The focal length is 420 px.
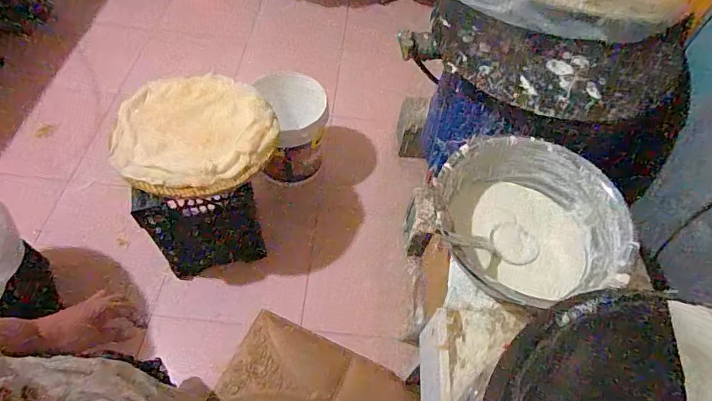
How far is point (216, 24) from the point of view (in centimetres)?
237.6

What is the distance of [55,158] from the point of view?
169.1cm

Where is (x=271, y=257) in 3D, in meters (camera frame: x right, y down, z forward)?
(-0.311, 0.212, 1.567)

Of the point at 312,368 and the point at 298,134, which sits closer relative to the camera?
the point at 312,368

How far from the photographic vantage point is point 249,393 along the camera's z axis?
129.7 centimetres

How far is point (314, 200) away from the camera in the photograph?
171.2 cm

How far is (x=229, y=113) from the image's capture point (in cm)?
127.4

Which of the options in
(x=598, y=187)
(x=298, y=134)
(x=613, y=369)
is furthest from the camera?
(x=298, y=134)

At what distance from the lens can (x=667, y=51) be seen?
1001 mm

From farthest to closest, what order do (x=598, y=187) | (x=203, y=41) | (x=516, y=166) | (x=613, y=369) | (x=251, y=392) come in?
(x=203, y=41) > (x=251, y=392) > (x=516, y=166) > (x=598, y=187) > (x=613, y=369)

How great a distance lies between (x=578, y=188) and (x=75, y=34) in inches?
85.54

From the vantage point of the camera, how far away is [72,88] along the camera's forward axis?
1958 millimetres

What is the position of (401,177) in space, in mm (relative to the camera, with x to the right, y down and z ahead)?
(194, -96, 1784)

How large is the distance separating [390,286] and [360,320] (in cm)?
17.0

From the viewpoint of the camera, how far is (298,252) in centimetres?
159.4

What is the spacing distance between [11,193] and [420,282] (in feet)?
4.98

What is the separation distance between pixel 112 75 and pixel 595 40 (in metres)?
2.23

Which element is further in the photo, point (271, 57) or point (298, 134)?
point (271, 57)

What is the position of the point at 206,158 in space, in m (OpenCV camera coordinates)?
(-0.413, -0.117, 1.172)

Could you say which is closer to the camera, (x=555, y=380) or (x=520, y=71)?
(x=555, y=380)

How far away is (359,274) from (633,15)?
1113mm

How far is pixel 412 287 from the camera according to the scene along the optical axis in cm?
150.9
